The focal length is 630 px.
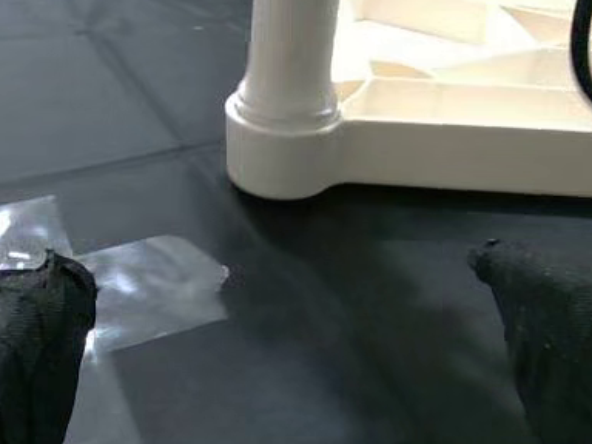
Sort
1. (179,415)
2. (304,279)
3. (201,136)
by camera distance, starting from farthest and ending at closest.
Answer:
(201,136), (304,279), (179,415)

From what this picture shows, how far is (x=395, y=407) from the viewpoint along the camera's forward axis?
0.208 m

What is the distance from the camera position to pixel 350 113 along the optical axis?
318 mm

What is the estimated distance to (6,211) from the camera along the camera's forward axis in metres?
0.276

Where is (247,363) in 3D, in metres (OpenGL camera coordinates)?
(-0.017, -0.049, -0.218)

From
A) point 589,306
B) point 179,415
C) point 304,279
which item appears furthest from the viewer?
point 304,279

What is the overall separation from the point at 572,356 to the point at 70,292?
6.8 centimetres

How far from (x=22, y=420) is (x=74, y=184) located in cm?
24.2

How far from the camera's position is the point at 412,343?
0.764 ft

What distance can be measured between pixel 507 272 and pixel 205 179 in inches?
8.90

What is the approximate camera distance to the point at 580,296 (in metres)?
0.082

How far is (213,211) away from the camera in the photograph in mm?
289

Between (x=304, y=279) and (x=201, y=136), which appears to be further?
(x=201, y=136)

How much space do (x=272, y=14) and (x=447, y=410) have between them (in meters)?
0.165

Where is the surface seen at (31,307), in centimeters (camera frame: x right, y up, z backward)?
(-3.4, -1.1, -7.9)

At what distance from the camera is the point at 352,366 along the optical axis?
0.726ft

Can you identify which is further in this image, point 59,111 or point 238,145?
point 59,111

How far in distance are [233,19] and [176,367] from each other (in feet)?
1.207

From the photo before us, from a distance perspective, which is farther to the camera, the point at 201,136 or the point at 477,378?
the point at 201,136

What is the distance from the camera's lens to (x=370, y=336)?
234mm

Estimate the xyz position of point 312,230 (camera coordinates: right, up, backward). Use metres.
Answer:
(0.007, -0.004, -0.286)

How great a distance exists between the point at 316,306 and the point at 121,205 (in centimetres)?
10.6

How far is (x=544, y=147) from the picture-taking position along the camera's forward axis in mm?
306
